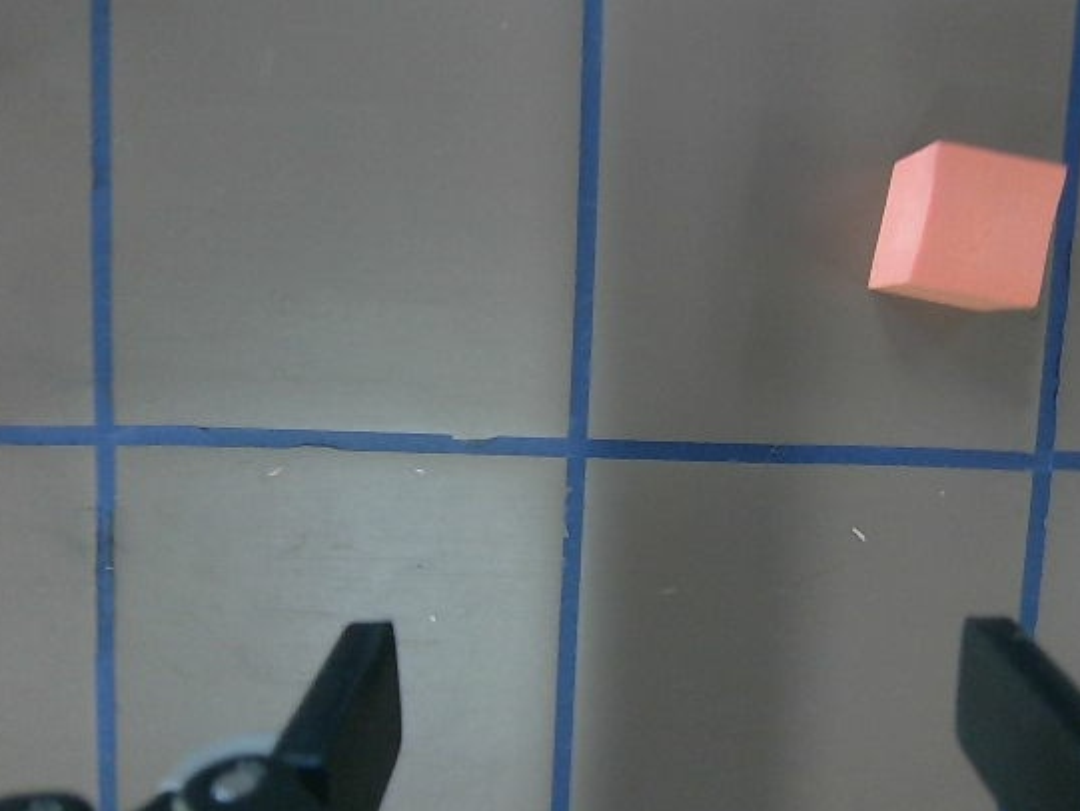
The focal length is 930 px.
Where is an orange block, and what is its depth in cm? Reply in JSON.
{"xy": [967, 224], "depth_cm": 40.7}
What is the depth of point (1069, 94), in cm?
46.0
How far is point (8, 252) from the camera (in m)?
0.462
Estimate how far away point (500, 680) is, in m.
0.489
